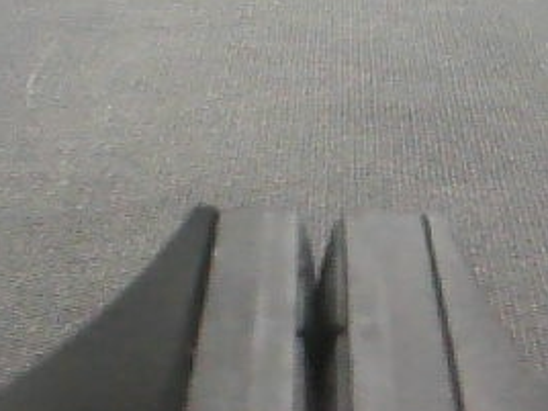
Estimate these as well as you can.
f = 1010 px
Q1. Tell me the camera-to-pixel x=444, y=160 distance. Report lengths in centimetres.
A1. 36.8 centimetres

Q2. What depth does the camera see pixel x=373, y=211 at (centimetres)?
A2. 38.7 centimetres

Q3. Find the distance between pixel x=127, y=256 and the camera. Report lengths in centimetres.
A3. 32.8 centimetres

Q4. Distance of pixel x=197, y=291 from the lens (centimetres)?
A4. 10.0 centimetres

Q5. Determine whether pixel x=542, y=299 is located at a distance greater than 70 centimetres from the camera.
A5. No

